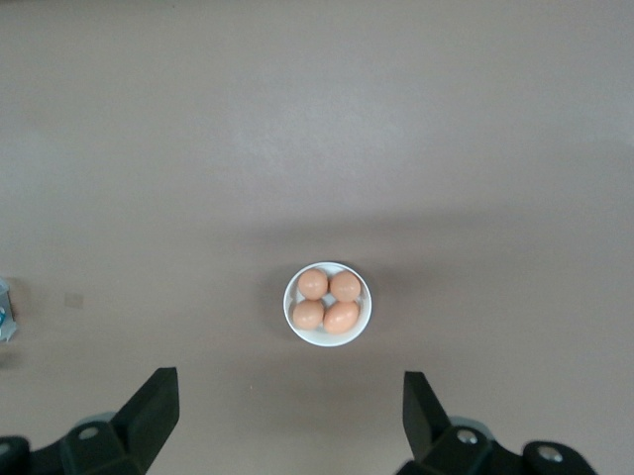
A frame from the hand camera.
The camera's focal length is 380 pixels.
Tell me the gap between the fingertips and the egg located at (342, 316).
35.5 cm

